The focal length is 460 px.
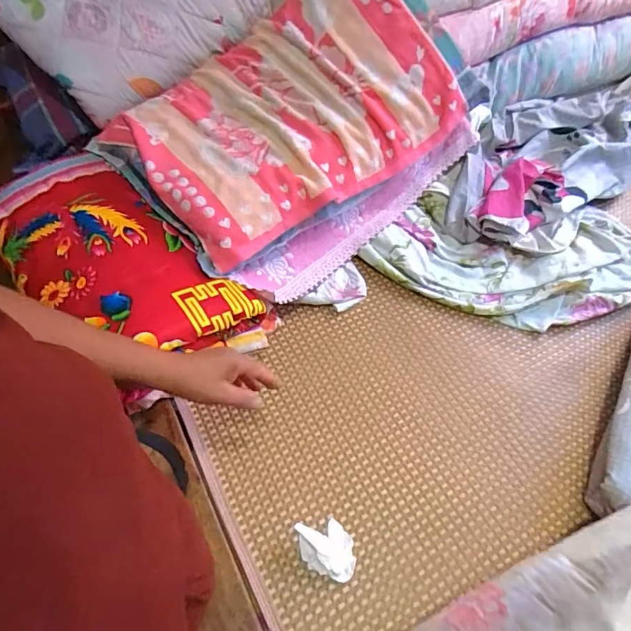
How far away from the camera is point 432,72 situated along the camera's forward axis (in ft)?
2.791

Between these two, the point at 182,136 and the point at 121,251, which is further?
the point at 182,136

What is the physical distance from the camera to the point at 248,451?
0.699 m

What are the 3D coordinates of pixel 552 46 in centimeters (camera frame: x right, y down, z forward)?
(57.9, -65.6, 112.2)

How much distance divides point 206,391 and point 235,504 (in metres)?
0.236

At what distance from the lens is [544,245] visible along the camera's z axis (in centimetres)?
91.7

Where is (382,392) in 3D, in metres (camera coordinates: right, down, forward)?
(0.113, 0.129, 0.766)

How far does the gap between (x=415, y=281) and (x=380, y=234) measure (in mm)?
124

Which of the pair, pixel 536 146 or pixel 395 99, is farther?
pixel 536 146

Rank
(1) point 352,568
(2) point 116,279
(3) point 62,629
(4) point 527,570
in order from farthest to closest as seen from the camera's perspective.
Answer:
(2) point 116,279
(1) point 352,568
(4) point 527,570
(3) point 62,629

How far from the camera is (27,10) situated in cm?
85.9

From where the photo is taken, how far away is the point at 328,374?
0.784 metres

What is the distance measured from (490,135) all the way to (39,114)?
1.007m

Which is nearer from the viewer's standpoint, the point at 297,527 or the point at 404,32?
the point at 297,527

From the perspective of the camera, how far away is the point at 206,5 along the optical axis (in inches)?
36.80

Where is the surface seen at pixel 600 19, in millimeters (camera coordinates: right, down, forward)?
(727, -754, 1169)

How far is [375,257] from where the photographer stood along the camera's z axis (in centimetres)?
90.2

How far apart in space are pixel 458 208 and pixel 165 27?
676mm

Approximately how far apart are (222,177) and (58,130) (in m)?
0.472

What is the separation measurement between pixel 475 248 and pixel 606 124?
52.4 centimetres

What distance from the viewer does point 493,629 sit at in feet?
1.564

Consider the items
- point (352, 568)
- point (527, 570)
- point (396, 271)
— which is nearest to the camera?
point (527, 570)

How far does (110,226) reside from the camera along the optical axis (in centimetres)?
73.8
